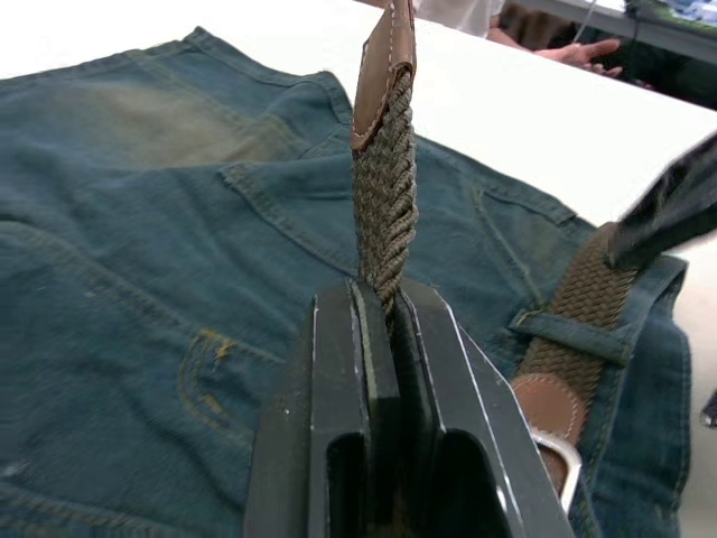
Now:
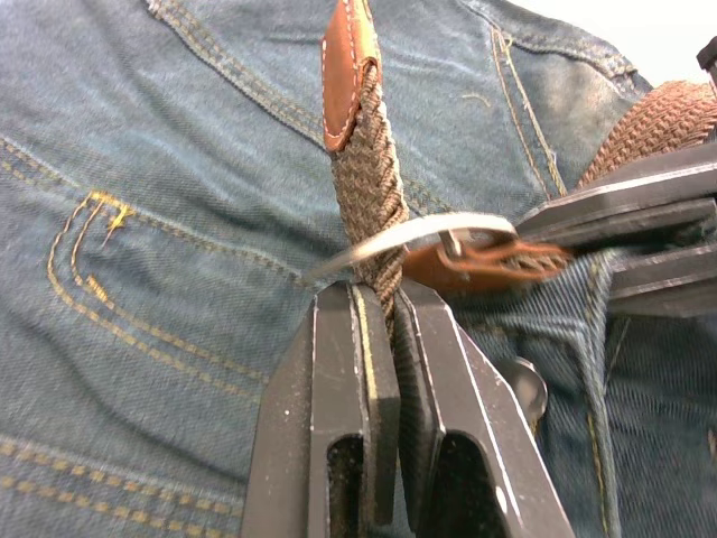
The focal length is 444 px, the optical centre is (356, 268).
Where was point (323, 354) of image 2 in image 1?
on the gripper
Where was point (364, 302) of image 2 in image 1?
on the gripper
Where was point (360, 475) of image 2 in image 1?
on the gripper
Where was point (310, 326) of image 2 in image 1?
on the gripper
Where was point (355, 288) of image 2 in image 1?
on the gripper
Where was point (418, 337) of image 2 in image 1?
on the gripper
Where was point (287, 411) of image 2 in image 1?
on the gripper
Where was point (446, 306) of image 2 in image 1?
on the gripper
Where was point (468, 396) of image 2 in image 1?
on the gripper
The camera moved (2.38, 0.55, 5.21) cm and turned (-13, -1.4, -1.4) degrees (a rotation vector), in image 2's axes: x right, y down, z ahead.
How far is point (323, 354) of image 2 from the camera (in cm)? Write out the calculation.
Match in image 1: it moves with the camera, so can't triangulate
Depth ≈ 6.7 cm
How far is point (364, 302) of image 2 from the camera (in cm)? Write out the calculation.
Match in image 1: it moves with the camera, so can't triangulate
Depth ≈ 7.8 cm
